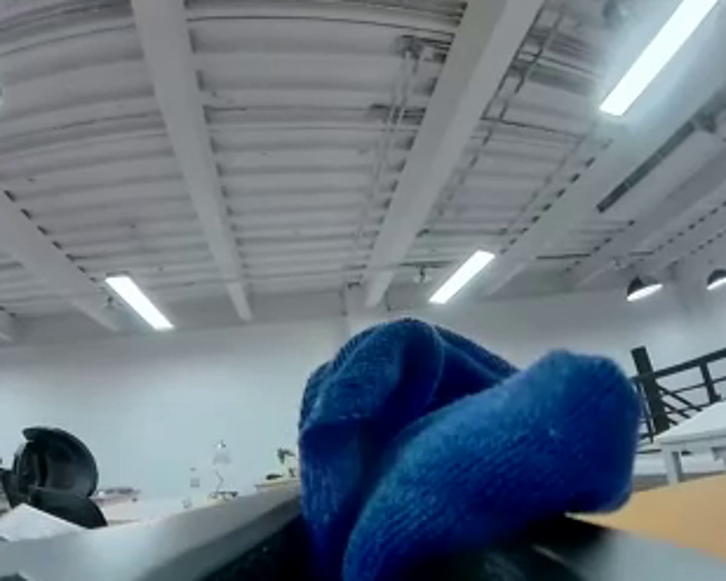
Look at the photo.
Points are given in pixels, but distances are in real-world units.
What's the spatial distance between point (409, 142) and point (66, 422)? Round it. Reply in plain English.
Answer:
Measured point to point, point (409, 142) and point (66, 422) are 4.59 m apart.
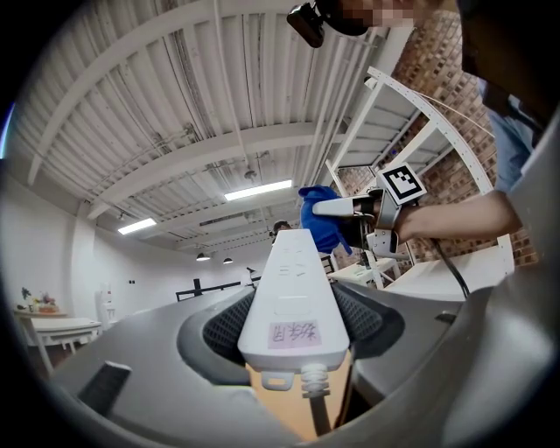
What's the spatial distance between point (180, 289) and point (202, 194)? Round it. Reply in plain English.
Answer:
Measured point to point, point (180, 289) and point (202, 194) are 3.29 m apart.
